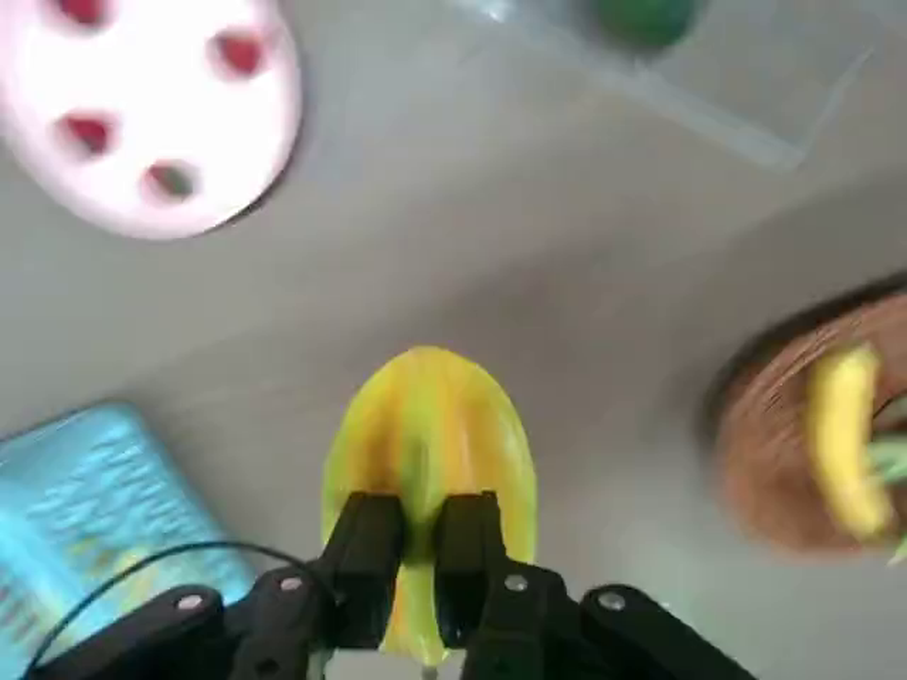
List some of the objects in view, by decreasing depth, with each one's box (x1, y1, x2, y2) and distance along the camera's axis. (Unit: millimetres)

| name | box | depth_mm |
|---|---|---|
| brown woven basket | [716, 289, 907, 552] | 522 |
| yellow banana | [808, 346, 894, 540] | 437 |
| blue plastic basket | [0, 405, 252, 679] | 404 |
| clear plastic container | [454, 0, 879, 167] | 403 |
| pink plate | [0, 0, 303, 239] | 393 |

